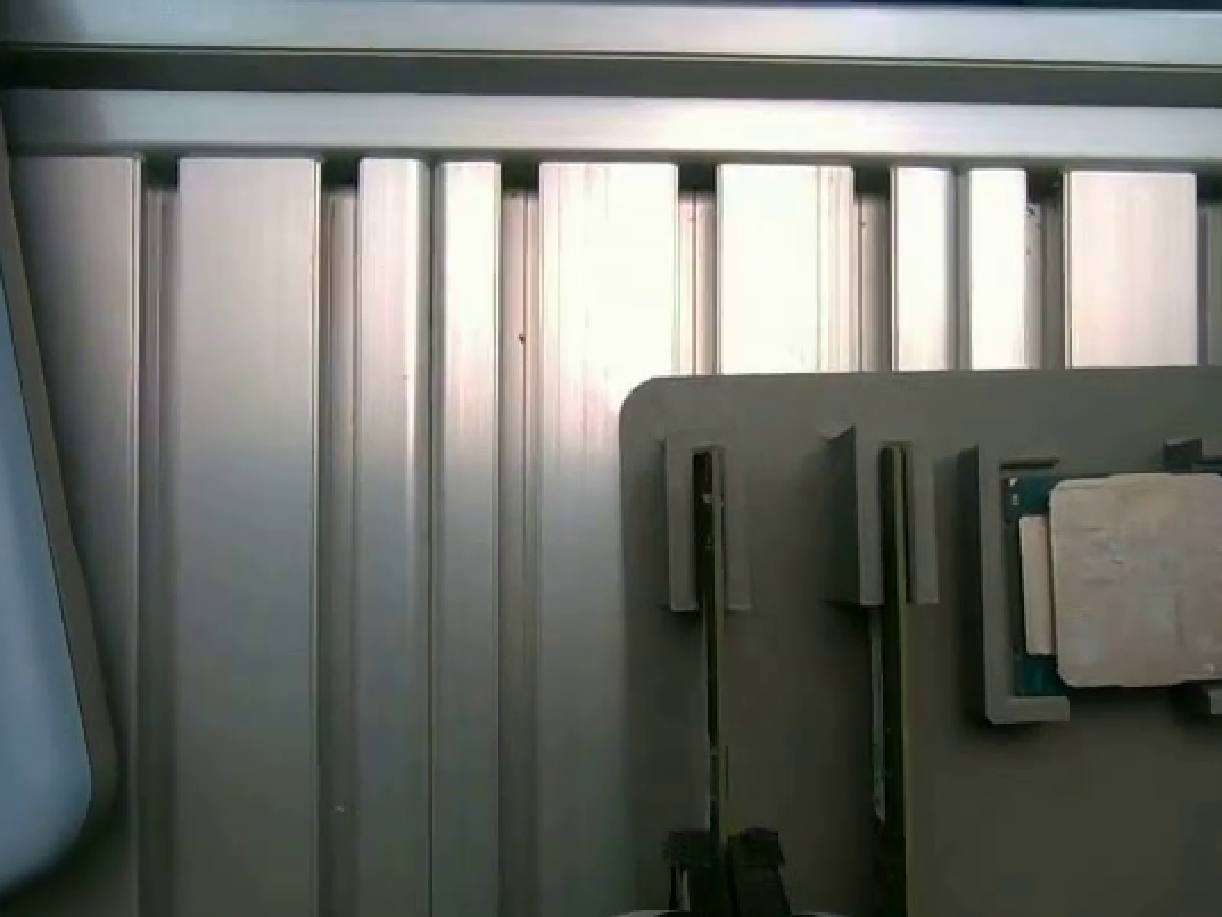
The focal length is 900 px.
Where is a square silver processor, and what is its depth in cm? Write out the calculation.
Pixel: (1141, 601)
Edge pixels: (1134, 474), (1141, 685)
Apparent size = √((1141 - 1134)² + (685 - 474)²) = 211 px
Real size ≈ 4.3 cm
Depth = focal length · real size / apparent size = 900 · 4.3 / 211 = 18.3 cm
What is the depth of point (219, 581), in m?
0.20
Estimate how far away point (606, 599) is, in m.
0.20
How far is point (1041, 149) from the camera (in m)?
0.20
